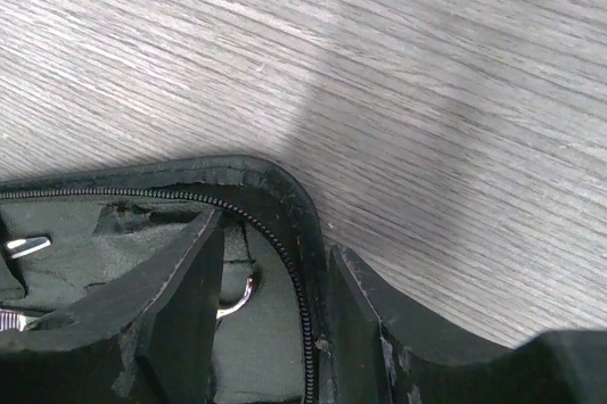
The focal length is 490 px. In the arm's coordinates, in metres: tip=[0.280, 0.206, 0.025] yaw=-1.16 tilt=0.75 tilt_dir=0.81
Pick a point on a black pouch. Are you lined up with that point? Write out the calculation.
Black pouch: at (107, 213)
Spot straight below the gripper: (273, 251)
Error right in the picture ≈ -0.064 m
Error up in the picture ≈ 0.006 m
Picture right, in the arm's axes = (cos(yaw), sin(yaw)) = (cos(-1.16), sin(-1.16)) = (0.399, -0.917)
Picture up, in the arm's axes = (-sin(yaw), cos(yaw)) = (0.917, 0.399)
Move = error right × picture right + error up × picture up = -0.064 × (0.399, -0.917) + 0.006 × (0.917, 0.399) = (-0.020, 0.061) m
Target = tip + move = (0.280, 0.206) + (-0.020, 0.061) = (0.260, 0.267) m
Distance to move = √((-0.020)² + 0.061²) = 0.064 m
Lined up (within 0.02 m)? 0.064 ≥ 0.02, so no
